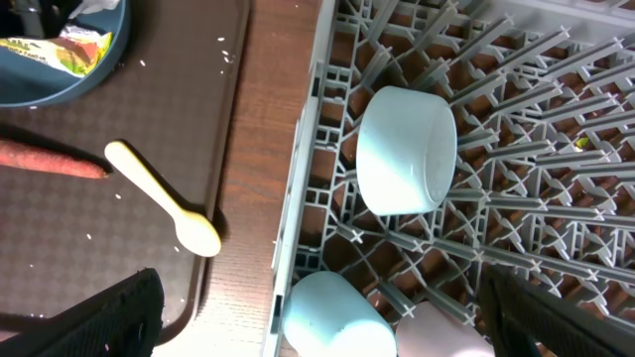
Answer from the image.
Prompt: The dark blue dish at (36, 84): offset from the fingertips, in the hand frame?
Response: 11.4 inches to the left / 0.8 inches up / 10.5 inches forward

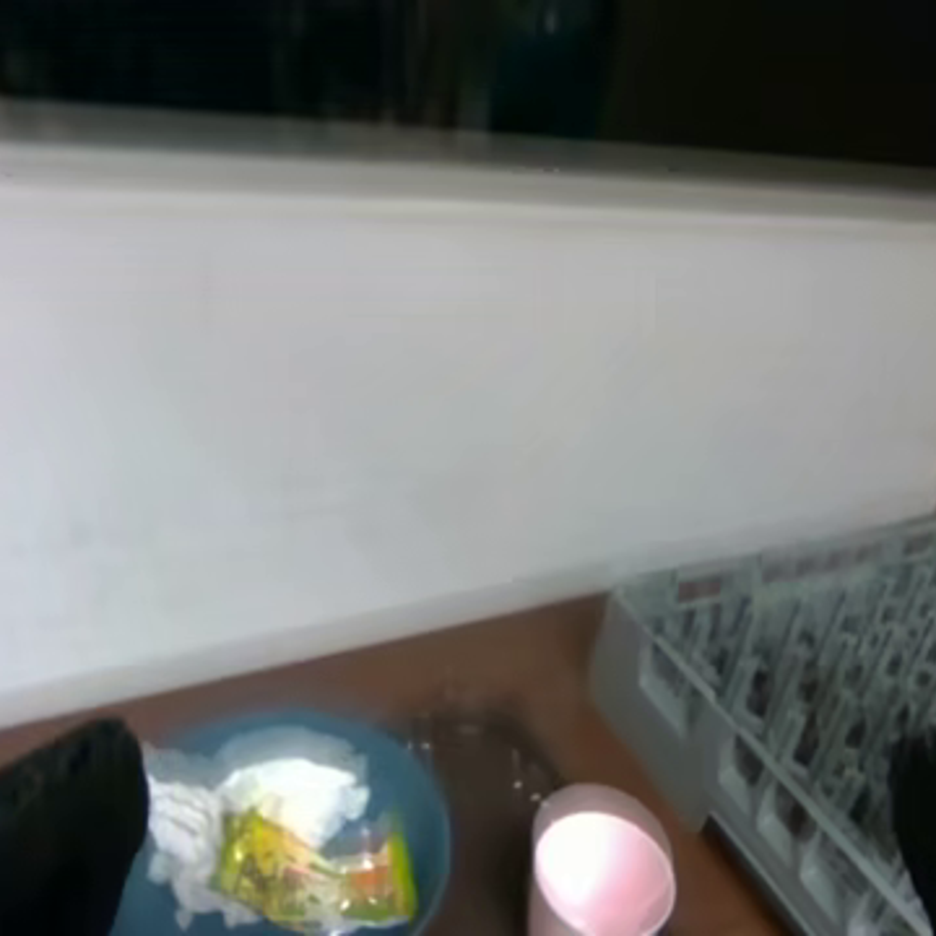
Prompt: The pink cup at (601, 887): offset from the fingertips, in the hand frame?
Response: 1.9 inches to the right / 13.8 inches down / 9.9 inches forward

